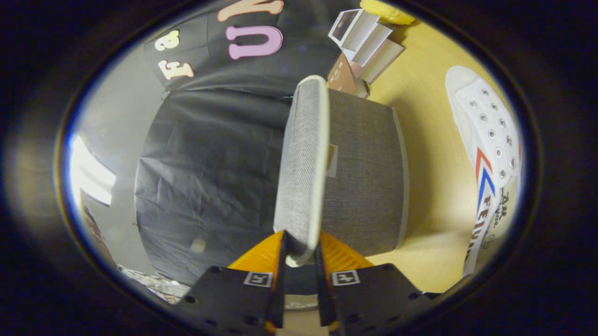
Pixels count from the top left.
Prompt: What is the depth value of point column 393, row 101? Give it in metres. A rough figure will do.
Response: 0.23 metres

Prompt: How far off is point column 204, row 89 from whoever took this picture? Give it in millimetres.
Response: 850 millimetres

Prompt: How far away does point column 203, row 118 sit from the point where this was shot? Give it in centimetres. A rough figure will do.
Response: 85 centimetres

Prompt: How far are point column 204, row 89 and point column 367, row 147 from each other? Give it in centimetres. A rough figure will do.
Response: 131 centimetres

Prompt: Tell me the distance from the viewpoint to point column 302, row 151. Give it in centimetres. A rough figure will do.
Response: 13 centimetres

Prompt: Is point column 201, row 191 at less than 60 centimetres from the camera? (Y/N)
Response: N

